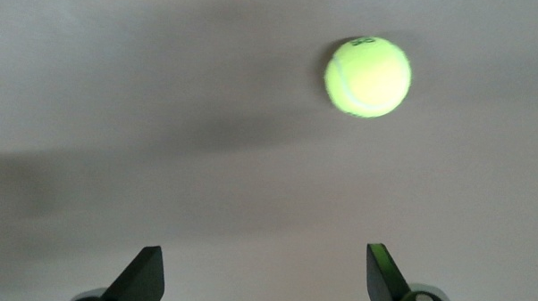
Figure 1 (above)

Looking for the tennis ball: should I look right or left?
Right

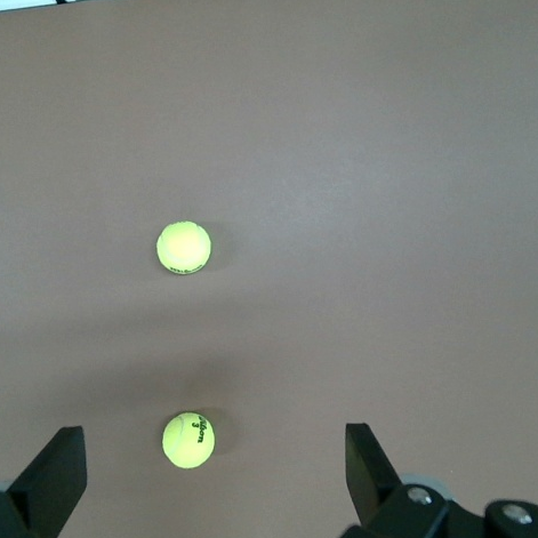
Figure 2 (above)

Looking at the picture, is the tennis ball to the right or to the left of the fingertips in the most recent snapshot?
Left

